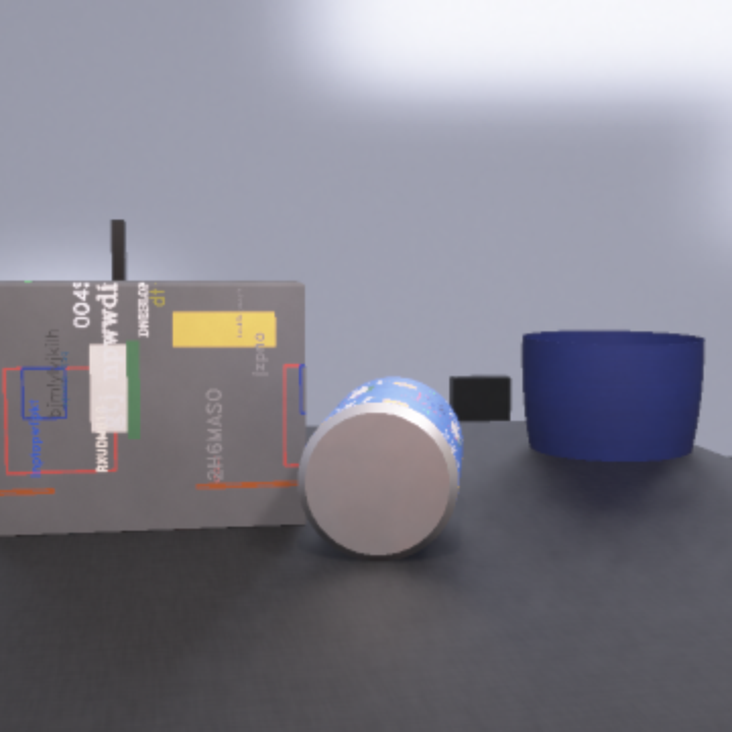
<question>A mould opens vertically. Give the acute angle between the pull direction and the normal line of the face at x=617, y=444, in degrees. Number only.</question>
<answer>81</answer>
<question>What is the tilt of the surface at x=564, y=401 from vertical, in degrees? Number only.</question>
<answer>4</answer>
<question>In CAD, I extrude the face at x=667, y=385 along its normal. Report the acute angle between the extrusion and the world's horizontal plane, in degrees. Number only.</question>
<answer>3</answer>
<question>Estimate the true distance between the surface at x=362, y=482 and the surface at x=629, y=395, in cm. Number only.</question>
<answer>30.6</answer>
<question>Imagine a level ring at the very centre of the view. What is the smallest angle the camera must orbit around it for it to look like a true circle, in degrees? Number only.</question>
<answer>84</answer>
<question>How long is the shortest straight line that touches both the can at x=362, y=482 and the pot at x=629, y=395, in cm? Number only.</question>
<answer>18.0</answer>
